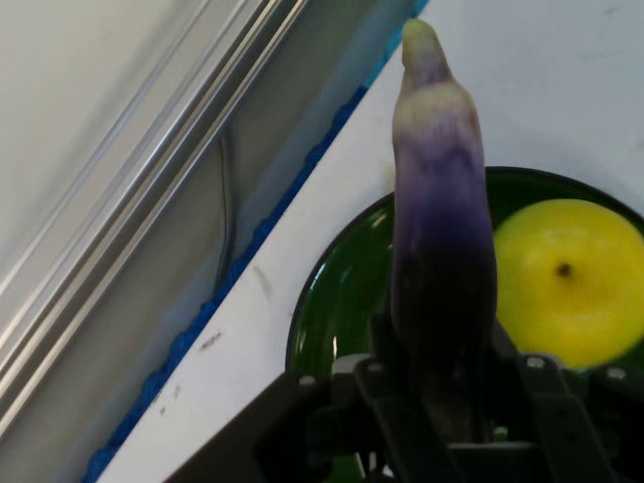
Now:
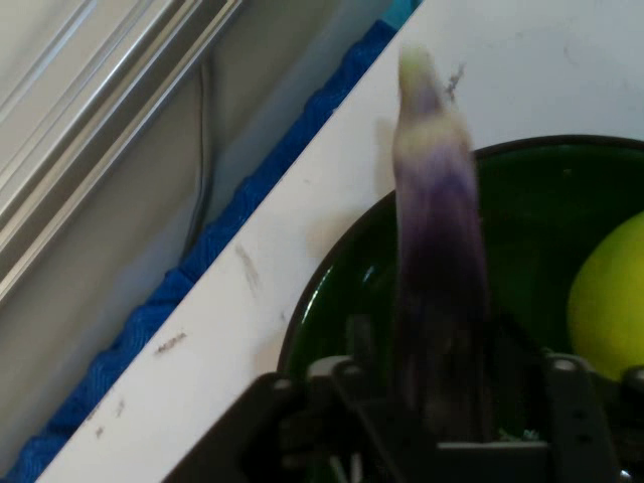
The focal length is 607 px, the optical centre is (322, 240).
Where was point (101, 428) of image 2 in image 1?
[163, 407]
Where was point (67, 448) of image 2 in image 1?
[140, 425]
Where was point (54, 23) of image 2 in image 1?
[111, 116]
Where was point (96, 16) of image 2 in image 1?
[141, 109]
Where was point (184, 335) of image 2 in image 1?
[220, 334]
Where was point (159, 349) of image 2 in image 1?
[203, 346]
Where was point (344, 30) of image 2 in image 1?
[332, 97]
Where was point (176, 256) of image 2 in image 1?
[209, 290]
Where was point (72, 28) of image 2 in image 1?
[124, 119]
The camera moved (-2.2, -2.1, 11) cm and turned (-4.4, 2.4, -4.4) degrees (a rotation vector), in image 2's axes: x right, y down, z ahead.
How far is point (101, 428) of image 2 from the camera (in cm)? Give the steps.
Same point in image 1: (163, 407)
Lens distortion: small
Corrected for the turn = (163, 407) rotated by (4.4, -2.4, 4.4) degrees = (128, 346)
Parallax in y = 346 − 428 = -82 px
Pixels from centre = 346 − 240 = 106 px
Depth = (focal length × move down − pixels from centre × move ahead) ÷ parallax = (607 × (-2.1) − 106 × 11) ÷ (-82) = (-1274.7 − 1166) ÷ (-82) = -2440.7 ÷ (-82) = 29.8 cm
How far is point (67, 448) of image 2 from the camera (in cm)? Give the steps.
Same point in image 1: (140, 425)
Lens distortion: small
Corrected for the turn = (140, 425) rotated by (4.4, -2.4, 4.4) degrees = (104, 362)
Parallax in y = 362 − 448 = -86 px
Pixels from centre = 362 − 240 = 122 px
Depth = (focal length × move down − pixels from centre × move ahead) ÷ parallax = (607 × (-2.1) − 122 × 11) ÷ (-86) = (-1274.7 − 1342) ÷ (-86) = -2616.7 ÷ (-86) = 30.4 cm
